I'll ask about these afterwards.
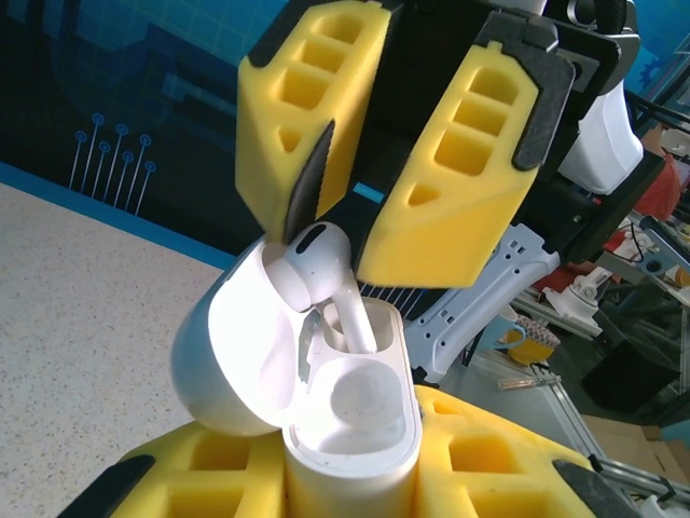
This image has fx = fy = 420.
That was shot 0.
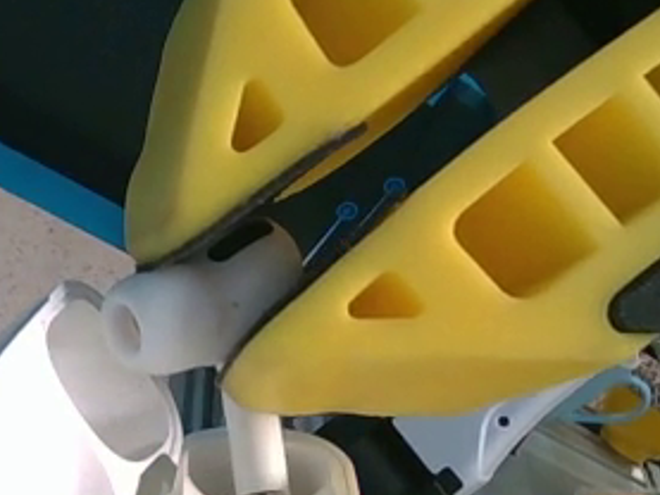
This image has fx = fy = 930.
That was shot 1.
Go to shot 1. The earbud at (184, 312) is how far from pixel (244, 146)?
17 mm
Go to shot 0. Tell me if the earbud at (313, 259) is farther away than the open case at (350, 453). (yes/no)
Yes
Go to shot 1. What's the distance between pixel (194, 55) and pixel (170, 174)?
12 mm
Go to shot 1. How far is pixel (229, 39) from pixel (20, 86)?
653 mm
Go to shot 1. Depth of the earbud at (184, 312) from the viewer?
87 mm
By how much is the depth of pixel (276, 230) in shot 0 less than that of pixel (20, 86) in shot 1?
606 mm
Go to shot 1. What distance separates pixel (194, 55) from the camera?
92 mm
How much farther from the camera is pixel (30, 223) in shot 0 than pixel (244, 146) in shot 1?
488 mm
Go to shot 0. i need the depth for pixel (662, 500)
728 mm
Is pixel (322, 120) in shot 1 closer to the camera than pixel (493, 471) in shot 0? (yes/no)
No
